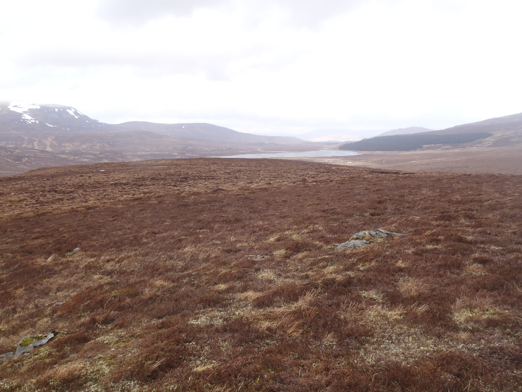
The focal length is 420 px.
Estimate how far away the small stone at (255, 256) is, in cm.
680.0
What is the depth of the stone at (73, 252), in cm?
760.0
